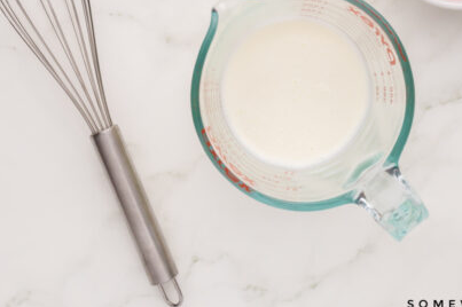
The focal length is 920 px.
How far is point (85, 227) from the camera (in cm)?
52.7
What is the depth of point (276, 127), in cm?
49.5
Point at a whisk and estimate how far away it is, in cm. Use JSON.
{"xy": [70, 61], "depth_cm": 51.9}
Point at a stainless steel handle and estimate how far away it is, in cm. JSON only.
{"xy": [138, 212], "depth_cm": 50.7}
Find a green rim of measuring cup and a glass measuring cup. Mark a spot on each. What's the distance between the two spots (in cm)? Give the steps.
Green rim of measuring cup: pixel (201, 68), depth: about 47.7 cm
Glass measuring cup: pixel (373, 135), depth: about 50.2 cm
Gap in the image plane: about 9.9 cm
Depth gap = 50.2 - 47.7 = 2.5 cm
Distance = sqrt(gap in the image plane^2 + depth gap^2) = sqrt(9.9^2 + 2.5^2) = 10.2 cm
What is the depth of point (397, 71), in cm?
48.7
